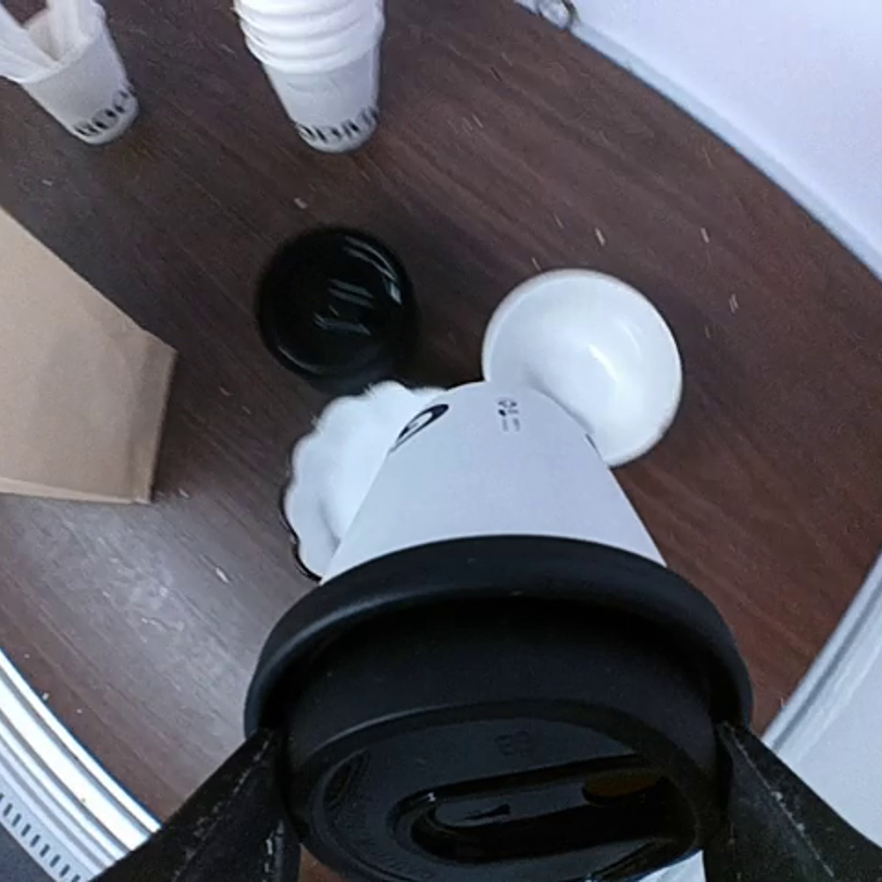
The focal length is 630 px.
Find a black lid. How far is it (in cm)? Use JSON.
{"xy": [335, 307], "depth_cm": 35.0}
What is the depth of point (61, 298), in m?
0.248
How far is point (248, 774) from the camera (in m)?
0.075
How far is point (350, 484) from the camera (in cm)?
39.0
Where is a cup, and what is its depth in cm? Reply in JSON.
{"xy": [87, 92], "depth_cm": 36.7}
